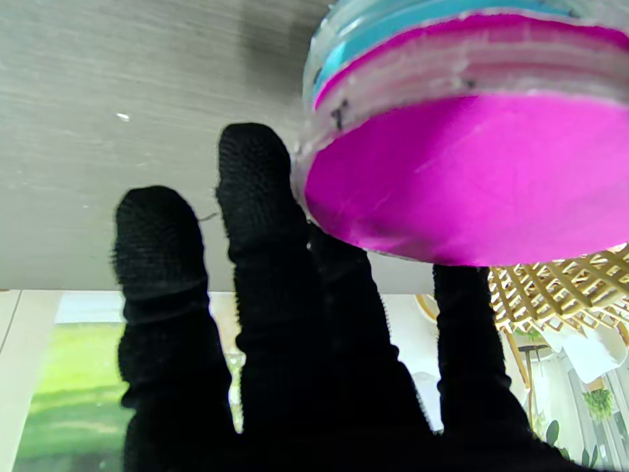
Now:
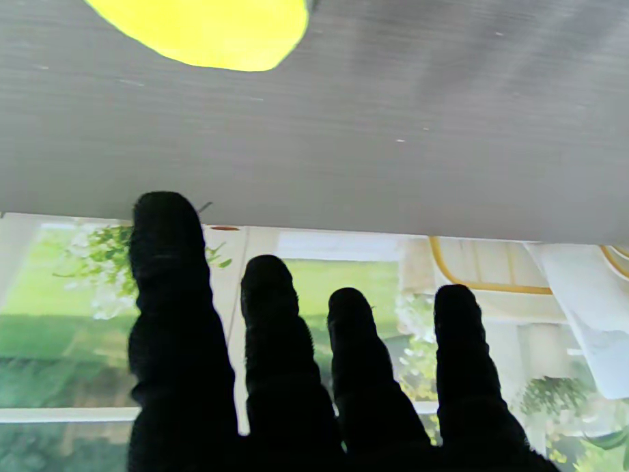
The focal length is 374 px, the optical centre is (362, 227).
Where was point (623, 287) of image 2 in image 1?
[426, 330]
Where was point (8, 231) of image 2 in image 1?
out of view
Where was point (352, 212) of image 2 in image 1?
hidden
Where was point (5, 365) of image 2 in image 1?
out of view
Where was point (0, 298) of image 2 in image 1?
out of view
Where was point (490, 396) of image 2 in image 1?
on the gripper
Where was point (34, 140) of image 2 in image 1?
out of view
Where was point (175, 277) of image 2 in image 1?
on the gripper
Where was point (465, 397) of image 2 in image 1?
on the gripper
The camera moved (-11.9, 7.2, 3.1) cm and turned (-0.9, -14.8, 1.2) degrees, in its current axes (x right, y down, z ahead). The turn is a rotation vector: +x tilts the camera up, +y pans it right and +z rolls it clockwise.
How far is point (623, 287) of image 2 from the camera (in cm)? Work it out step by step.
Same point in image 1: (426, 330)
Lens distortion: small
Without the rotation = (426, 330) rotated by (0.9, 14.8, -1.2) degrees = (534, 329)
Shift in x = 534 - 623 = -89 px
Pixels from centre = 534 - 362 = 172 px
Depth = (focal length * move right - pixels from centre * move ahead) / shift = (374 * (-11.9) - 172 * 3.1) / (-89) = (-4450.6 - 533.2) / (-89) = -4983.8 / (-89) = 56.0 cm
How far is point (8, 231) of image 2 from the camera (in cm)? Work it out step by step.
Same point in image 1: out of view, so can't triangulate
Depth ~ 47.1 cm
